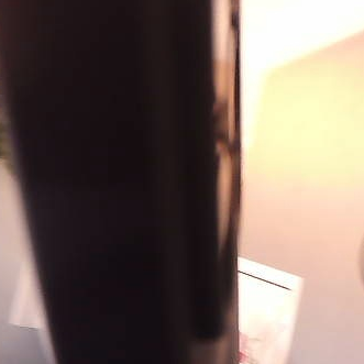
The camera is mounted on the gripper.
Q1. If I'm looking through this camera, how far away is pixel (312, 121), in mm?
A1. 277 millimetres

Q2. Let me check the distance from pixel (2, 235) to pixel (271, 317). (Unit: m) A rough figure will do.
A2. 0.92 metres

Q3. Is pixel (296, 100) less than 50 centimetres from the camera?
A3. yes

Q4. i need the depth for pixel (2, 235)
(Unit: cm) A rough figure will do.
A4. 109 centimetres

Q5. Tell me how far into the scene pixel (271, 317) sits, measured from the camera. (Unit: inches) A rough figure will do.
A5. 11 inches

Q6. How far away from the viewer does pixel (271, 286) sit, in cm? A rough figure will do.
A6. 28 centimetres

